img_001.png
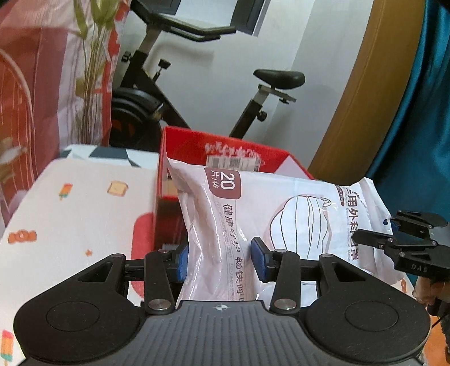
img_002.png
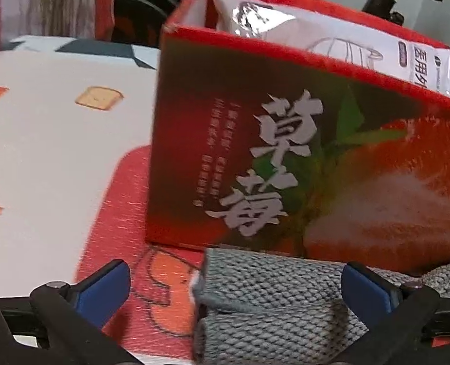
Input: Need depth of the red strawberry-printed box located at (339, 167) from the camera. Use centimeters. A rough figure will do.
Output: Approx. 17 cm
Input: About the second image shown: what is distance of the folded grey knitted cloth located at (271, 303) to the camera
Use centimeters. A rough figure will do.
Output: Approx. 15 cm
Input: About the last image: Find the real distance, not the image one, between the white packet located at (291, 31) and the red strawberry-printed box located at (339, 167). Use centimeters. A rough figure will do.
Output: Approx. 18 cm
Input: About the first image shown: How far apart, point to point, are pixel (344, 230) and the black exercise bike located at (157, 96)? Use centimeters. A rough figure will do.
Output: Approx. 91 cm
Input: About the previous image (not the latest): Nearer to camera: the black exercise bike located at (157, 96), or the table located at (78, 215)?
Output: The table
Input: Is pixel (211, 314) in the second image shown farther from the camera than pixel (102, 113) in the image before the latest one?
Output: No
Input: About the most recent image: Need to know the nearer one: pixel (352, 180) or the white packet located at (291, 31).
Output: Pixel (352, 180)
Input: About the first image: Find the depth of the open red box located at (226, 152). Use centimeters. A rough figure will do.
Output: Approx. 47 cm
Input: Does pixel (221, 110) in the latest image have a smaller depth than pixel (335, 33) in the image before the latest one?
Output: Yes
